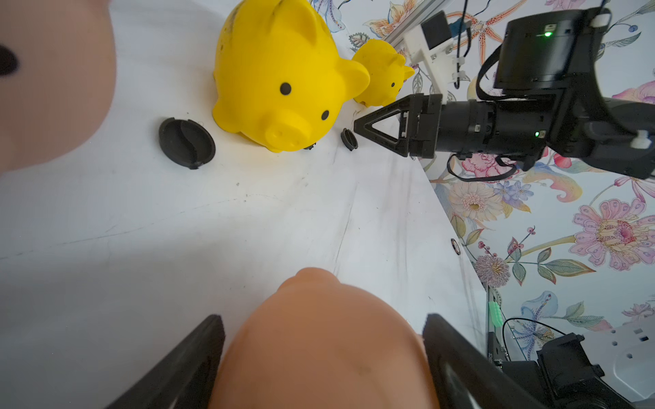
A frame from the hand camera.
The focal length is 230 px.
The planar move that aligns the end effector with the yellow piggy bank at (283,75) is 26 millimeters left and 88 millimeters up.
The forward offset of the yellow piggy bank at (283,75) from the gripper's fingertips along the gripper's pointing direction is 101 millimeters.
